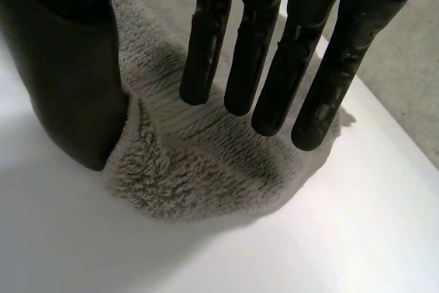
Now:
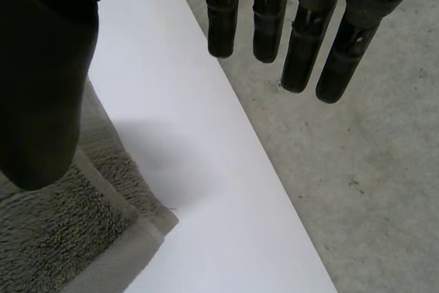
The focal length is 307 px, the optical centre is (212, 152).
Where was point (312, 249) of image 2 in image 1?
[423, 155]
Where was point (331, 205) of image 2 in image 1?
[435, 114]
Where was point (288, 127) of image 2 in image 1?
[382, 56]
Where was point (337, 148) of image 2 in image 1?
[432, 63]
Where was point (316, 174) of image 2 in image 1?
[416, 90]
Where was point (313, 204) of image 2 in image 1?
[417, 118]
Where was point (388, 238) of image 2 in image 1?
out of view
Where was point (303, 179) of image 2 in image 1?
[404, 98]
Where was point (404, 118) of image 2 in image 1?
out of view
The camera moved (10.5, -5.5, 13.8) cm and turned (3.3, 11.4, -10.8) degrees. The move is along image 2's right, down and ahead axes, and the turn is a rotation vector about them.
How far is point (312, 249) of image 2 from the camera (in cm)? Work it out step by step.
In image 1: (423, 155)
Lens distortion: small
Corrected for the turn = (423, 155) rotated by (-3.3, -11.4, 10.8) degrees = (339, 202)
Disparity in y = 202 - 249 = -47 px
Pixels from centre = 202 - 152 = 50 px
Depth = (focal length · move down - pixels from centre · move ahead) / disparity = (307 · (-5.5) - 50 · 13.8) / (-47) = (-1688.5 - 690) / (-47) = -2378.5 / (-47) = 50.6 cm
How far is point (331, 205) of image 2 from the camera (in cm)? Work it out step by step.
In image 1: (435, 114)
Lens distortion: small
Corrected for the turn = (435, 114) rotated by (-3.3, -11.4, 10.8) degrees = (354, 167)
Disparity in y = 167 - 205 = -38 px
Pixels from centre = 167 - 152 = 15 px
Depth = (focal length · move down - pixels from centre · move ahead) / disparity = (307 · (-5.5) - 15 · 13.8) / (-38) = (-1688.5 - 207) / (-38) = -1895.5 / (-38) = 49.9 cm
